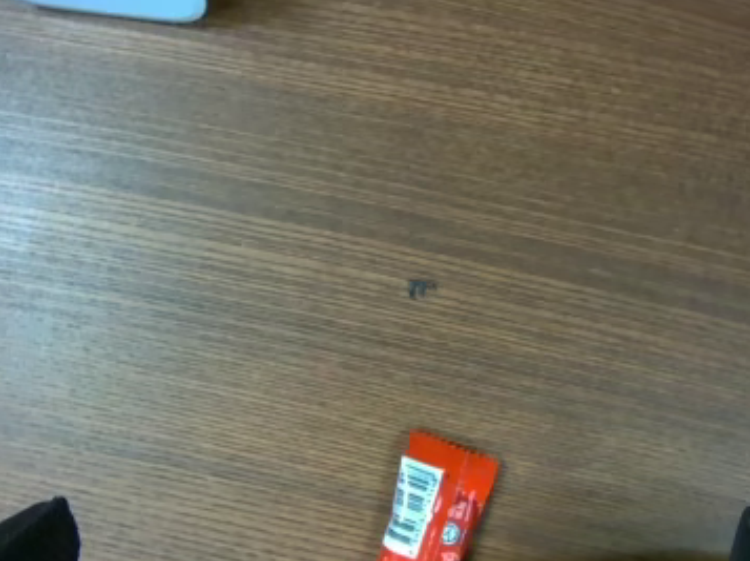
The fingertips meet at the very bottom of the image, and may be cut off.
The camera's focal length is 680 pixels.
[request] How far off is the black-and-white barcode from whoever took this picture?
[reply] 248 millimetres.
[request] For the black-and-white barcode, what's the left/right correction for the gripper?
[reply] Right 6 millimetres.
